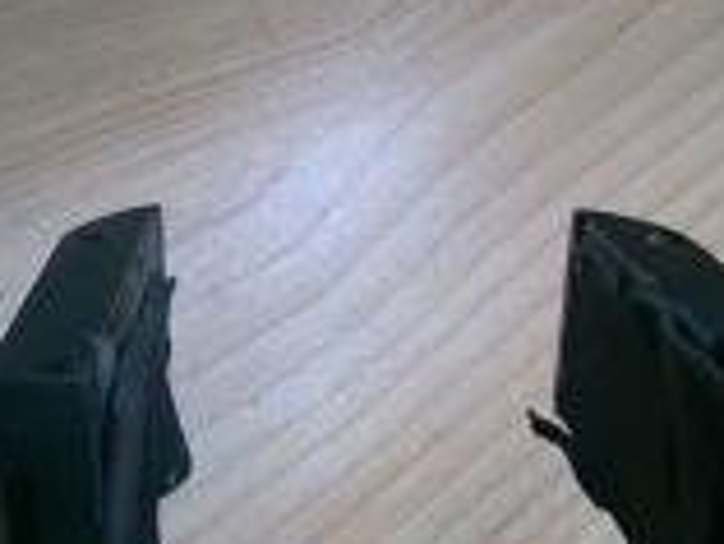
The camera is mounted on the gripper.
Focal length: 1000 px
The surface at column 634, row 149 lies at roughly 19.8 centimetres from the camera.
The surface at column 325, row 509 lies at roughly 14.5 centimetres from the camera.
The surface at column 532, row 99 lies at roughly 19.3 centimetres from the camera.
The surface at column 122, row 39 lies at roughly 16.4 centimetres from the camera.
